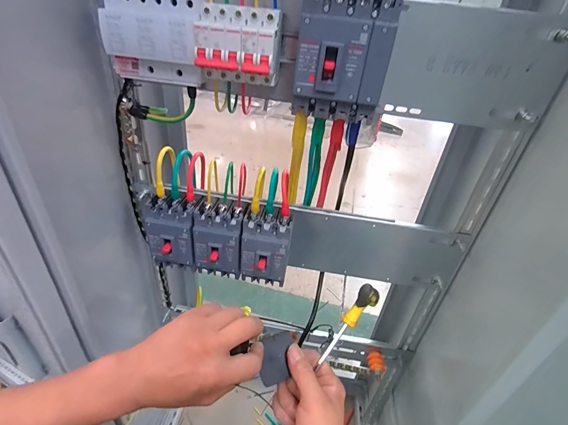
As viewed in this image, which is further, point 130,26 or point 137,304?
point 137,304

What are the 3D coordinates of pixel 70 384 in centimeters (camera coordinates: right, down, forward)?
(-20.5, 16.5, 30.2)

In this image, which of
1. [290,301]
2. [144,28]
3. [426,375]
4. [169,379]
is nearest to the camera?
[169,379]

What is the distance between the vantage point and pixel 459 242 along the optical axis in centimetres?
51.7

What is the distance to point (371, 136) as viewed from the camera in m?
2.78

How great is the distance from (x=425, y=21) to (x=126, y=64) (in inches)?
14.12

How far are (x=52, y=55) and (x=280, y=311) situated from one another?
1115 mm

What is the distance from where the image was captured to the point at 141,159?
0.52 meters

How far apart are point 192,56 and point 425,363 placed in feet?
2.37

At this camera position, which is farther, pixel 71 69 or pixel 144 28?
pixel 71 69

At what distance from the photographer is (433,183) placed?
0.64 meters

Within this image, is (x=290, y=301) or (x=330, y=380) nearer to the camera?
(x=330, y=380)

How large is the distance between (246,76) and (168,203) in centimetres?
24.3

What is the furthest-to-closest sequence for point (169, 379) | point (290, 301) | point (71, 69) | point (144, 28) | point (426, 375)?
point (290, 301)
point (426, 375)
point (71, 69)
point (144, 28)
point (169, 379)

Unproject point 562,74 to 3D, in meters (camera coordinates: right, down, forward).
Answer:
(0.330, -0.163, 0.379)

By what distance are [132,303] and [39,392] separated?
0.37 metres

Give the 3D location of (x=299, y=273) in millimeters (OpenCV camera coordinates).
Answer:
(73, 282, 1445)

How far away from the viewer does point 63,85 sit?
0.44 meters

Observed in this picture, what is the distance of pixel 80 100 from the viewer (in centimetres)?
46.5

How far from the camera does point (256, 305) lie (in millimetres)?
1274

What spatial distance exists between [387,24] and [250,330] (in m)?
0.34

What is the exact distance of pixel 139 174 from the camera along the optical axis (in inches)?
21.32

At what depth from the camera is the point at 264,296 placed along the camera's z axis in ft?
4.34
